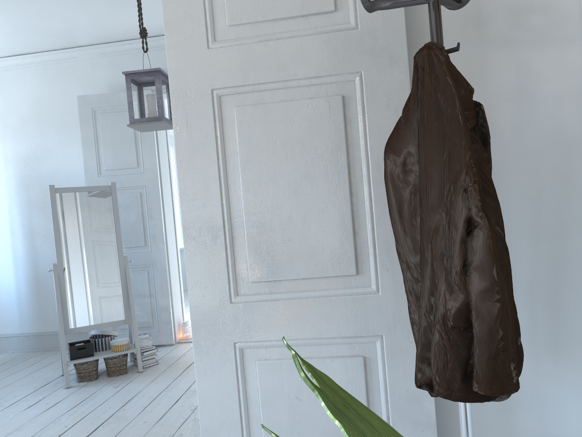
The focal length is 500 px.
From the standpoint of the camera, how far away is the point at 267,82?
4.58 ft

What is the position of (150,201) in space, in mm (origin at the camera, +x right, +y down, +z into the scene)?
(-1279, -238, 4601)

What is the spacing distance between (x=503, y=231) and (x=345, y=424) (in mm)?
853

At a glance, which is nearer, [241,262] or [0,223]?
[241,262]

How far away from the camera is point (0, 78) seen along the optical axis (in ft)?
15.9

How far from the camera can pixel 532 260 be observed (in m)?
1.40

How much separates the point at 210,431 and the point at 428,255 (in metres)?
0.85

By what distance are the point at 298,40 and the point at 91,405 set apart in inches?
111

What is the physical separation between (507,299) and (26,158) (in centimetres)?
495

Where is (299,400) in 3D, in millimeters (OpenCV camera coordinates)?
(25, 486, 1416)

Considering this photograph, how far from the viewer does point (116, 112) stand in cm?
457

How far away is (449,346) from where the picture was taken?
955 mm

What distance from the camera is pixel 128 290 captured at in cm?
399

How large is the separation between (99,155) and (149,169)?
0.47 m

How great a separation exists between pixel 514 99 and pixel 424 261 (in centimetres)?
66

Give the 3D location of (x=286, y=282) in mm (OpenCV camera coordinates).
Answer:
(-14, 154, 1416)

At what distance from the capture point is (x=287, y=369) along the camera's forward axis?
1.42 metres

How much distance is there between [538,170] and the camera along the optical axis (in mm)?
1390

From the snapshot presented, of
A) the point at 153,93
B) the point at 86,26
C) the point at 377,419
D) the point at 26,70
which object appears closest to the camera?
the point at 377,419

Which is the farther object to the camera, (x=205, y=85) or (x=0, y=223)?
(x=0, y=223)

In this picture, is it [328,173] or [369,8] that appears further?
[328,173]

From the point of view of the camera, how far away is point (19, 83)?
484cm

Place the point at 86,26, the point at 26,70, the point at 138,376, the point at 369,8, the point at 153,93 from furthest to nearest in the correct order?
the point at 26,70
the point at 86,26
the point at 138,376
the point at 153,93
the point at 369,8
